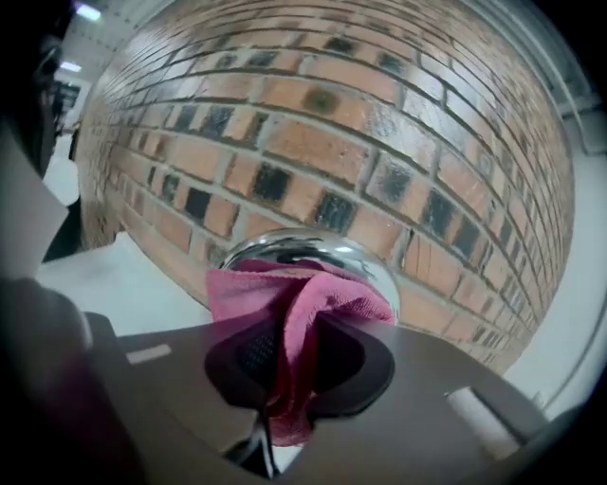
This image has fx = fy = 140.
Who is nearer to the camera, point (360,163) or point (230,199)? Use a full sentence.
Of the two, point (360,163) and point (230,199), the one nearest the camera is point (360,163).
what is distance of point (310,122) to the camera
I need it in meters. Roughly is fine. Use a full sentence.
The estimated depth of point (310,122) from the camera is 0.13 metres.
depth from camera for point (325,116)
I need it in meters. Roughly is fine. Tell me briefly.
In camera coordinates, point (325,116) has a depth of 0.13 metres.
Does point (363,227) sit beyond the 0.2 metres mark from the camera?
no
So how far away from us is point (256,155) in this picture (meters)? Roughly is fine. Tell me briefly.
The depth at point (256,155) is 0.15 metres.
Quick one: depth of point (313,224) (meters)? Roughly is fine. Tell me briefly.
The distance from the camera to point (313,224) is 0.16 metres.
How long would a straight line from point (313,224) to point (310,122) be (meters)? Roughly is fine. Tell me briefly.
The distance from point (313,224) to point (310,122) is 0.12 metres.
